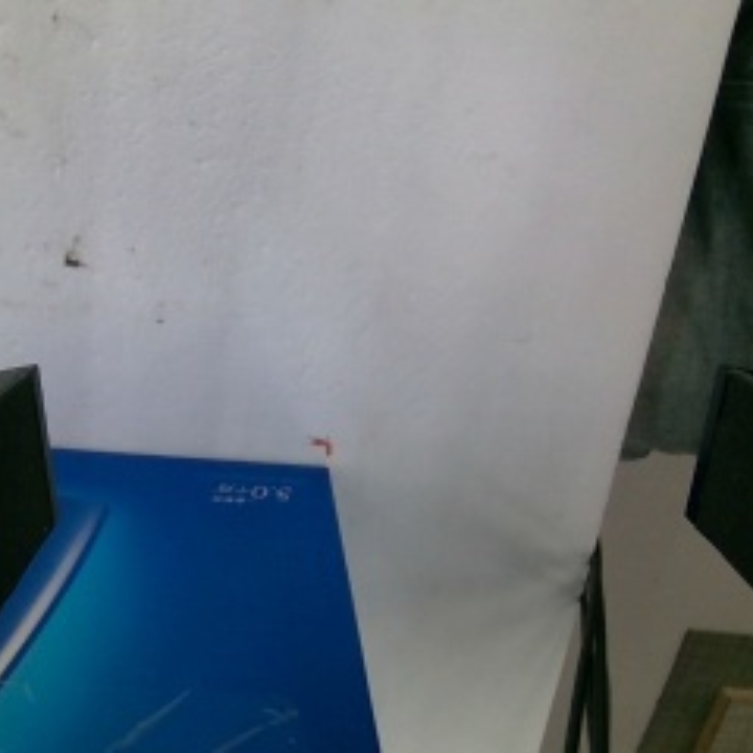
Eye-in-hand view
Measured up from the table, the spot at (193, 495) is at four centimetres.
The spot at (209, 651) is thirteen centimetres above the table.
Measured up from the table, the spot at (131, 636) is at twelve centimetres.
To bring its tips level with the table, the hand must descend eighteen centimetres.
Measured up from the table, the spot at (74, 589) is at ten centimetres.
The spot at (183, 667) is thirteen centimetres above the table.
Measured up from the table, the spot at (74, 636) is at twelve centimetres.
